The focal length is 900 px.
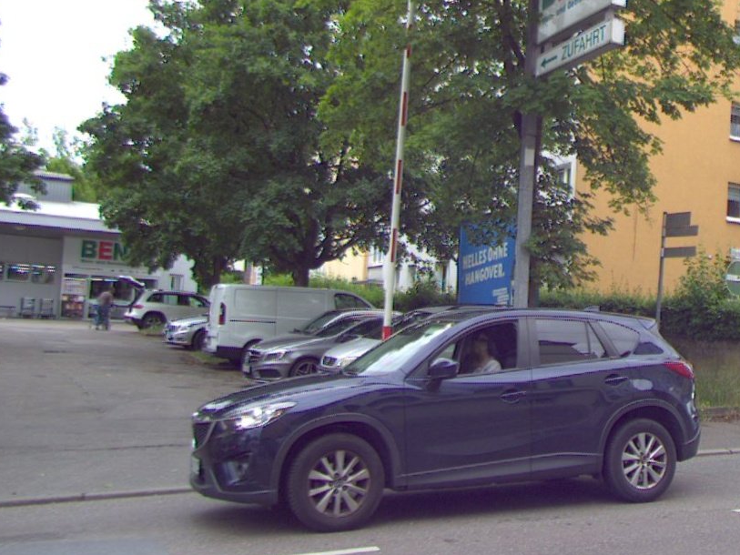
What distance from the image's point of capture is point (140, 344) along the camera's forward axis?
86.5 ft

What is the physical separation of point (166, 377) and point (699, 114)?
19829 mm

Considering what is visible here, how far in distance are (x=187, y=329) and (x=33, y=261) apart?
93.4 feet

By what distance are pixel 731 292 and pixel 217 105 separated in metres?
13.2

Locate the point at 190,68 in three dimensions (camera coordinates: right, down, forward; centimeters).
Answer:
(-396, -460, 2185)

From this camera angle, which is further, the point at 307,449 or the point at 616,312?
the point at 616,312

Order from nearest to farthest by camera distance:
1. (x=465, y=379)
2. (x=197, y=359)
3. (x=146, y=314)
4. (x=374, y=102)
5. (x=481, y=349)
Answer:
1. (x=481, y=349)
2. (x=465, y=379)
3. (x=374, y=102)
4. (x=197, y=359)
5. (x=146, y=314)

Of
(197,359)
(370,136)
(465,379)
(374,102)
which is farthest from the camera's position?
(197,359)

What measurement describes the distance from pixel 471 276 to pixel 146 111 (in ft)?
31.2

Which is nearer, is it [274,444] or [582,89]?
[274,444]

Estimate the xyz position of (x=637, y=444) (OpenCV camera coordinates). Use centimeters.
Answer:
(236, 143, 766)

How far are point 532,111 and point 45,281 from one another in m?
43.1

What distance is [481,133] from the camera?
13.3 meters

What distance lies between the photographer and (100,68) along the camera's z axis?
2591 centimetres

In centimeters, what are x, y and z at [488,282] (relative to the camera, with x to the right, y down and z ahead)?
(265, 11, 1977)

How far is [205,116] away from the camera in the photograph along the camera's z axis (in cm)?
2402

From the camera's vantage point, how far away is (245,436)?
6960mm

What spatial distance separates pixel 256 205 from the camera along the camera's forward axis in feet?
65.1

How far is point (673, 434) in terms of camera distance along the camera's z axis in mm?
7622

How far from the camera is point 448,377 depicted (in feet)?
22.6

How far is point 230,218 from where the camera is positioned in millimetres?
20994

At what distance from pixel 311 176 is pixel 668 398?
47.6ft

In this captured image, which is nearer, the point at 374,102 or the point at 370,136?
the point at 374,102
